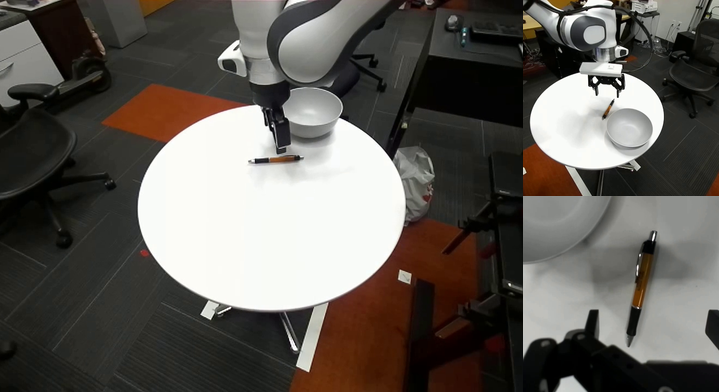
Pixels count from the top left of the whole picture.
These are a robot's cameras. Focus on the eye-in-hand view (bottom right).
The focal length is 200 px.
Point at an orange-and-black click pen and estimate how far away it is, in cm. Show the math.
Pixel: (641, 287)
Endpoints: (627, 345), (651, 232)
Apparent size = sqrt((651 - 627)^2 + (345 - 232)^2) = 116 px
Actual size: about 13.9 cm
Distance = focal length * actual size / apparent size = 200 * 13.9 / 116 = 24.0 cm
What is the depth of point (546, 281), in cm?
24.4
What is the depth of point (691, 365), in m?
0.094
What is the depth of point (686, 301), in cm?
23.6
